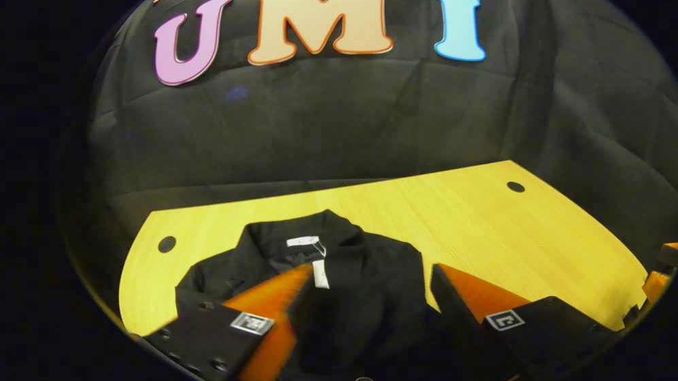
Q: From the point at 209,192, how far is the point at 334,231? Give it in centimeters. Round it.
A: 47 cm.
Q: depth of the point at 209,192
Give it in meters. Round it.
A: 0.57 m.
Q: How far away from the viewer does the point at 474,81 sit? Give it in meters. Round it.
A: 0.41 m.
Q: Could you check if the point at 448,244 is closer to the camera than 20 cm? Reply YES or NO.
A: NO.
